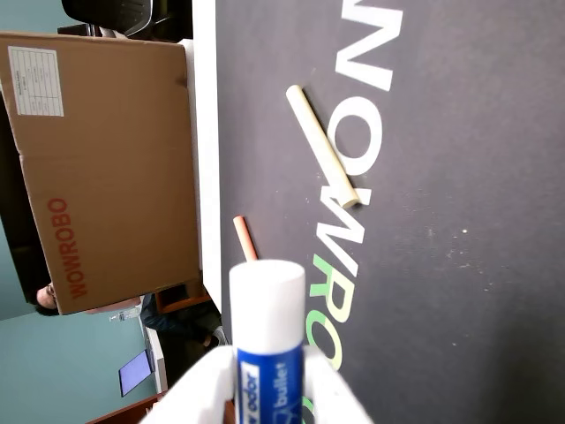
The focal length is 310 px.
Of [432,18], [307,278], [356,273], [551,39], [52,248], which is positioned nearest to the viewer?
[551,39]

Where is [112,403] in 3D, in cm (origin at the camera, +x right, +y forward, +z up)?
(-98.7, 179.4, -109.7)

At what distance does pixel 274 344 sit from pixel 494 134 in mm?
98

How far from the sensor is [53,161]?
0.412 m

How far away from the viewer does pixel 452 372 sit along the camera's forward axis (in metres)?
0.127

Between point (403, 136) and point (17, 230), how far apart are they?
0.547m

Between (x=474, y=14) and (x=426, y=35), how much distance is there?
18mm

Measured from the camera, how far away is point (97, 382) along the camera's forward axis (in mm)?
1889

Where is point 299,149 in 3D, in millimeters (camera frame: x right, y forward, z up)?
(12, 199, 43)

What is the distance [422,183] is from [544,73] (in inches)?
2.03

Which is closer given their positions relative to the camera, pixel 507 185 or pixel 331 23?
pixel 507 185

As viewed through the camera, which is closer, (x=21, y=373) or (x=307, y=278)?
(x=307, y=278)

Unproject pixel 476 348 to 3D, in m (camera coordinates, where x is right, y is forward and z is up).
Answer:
(0.075, 0.117, -0.050)

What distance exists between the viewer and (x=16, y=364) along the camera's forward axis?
1.965 metres

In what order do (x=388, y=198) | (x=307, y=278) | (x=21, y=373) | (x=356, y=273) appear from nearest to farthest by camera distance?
(x=388, y=198), (x=356, y=273), (x=307, y=278), (x=21, y=373)

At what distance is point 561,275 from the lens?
9.1cm

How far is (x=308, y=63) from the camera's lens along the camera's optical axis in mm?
179

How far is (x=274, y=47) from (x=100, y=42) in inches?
12.53

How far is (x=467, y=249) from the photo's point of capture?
0.115 metres

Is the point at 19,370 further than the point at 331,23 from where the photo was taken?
Yes

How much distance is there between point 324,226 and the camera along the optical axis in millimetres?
188

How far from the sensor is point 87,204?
45.1cm

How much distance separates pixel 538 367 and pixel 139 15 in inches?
81.99
